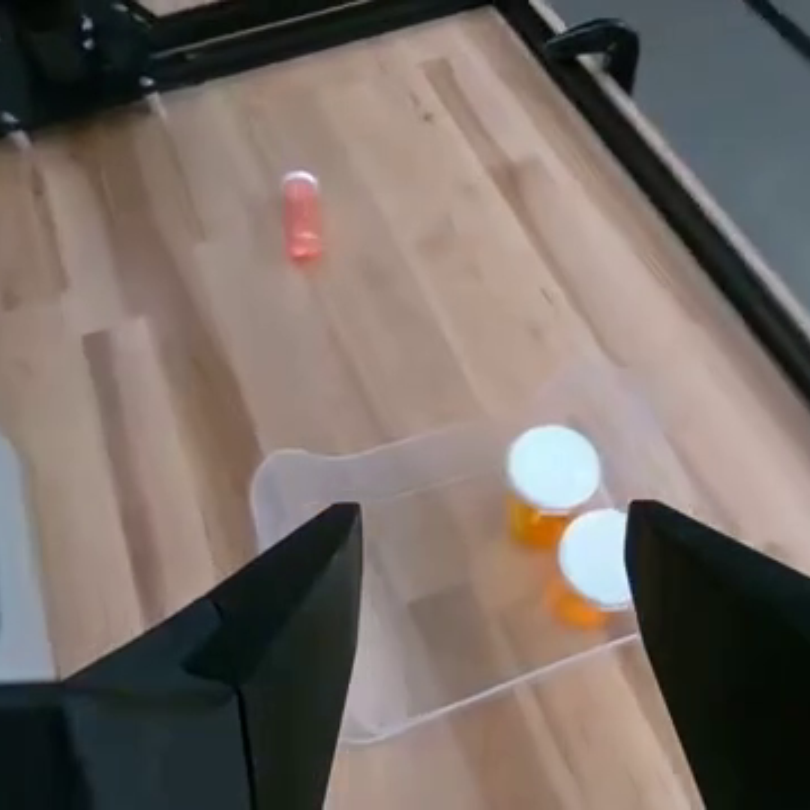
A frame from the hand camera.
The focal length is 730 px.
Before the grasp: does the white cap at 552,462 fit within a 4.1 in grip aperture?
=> yep
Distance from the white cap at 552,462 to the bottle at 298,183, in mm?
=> 286 mm
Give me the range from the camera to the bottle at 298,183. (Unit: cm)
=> 51.3 cm
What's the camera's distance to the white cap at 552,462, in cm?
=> 35.6 cm
